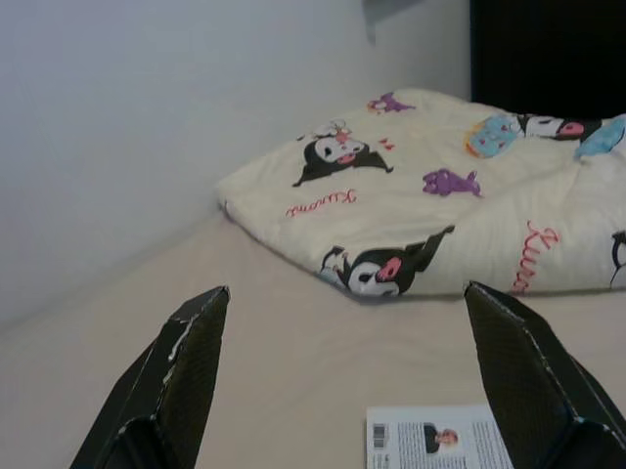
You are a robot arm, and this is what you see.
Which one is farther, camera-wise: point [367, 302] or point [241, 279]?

Point [241, 279].

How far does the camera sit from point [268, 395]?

0.536 m.

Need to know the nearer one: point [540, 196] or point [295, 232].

Point [540, 196].

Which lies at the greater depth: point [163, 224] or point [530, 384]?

Point [163, 224].

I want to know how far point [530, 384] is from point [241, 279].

0.691 m.

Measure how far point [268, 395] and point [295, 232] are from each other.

0.315 m.

